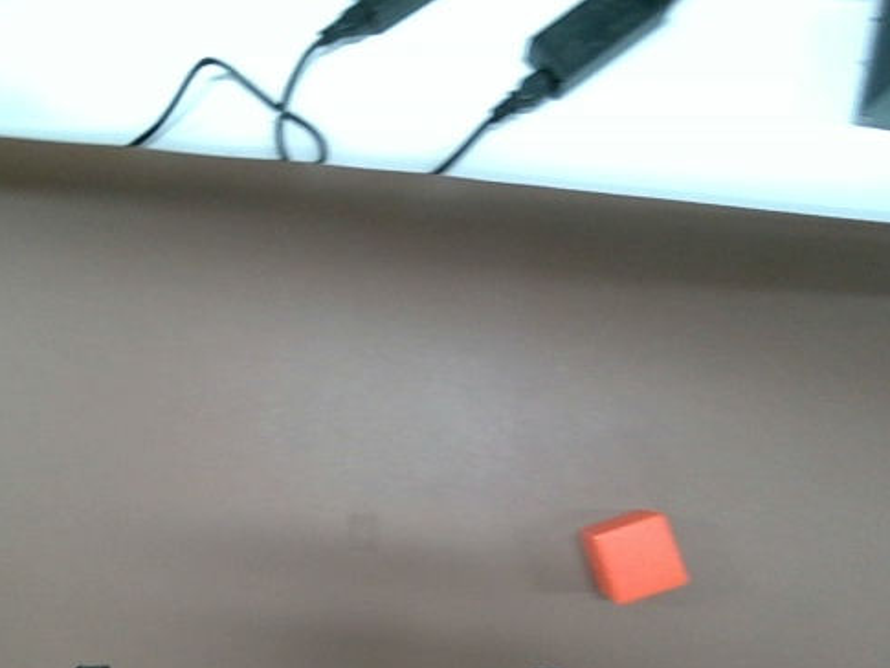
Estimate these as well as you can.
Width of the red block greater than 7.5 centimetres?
no
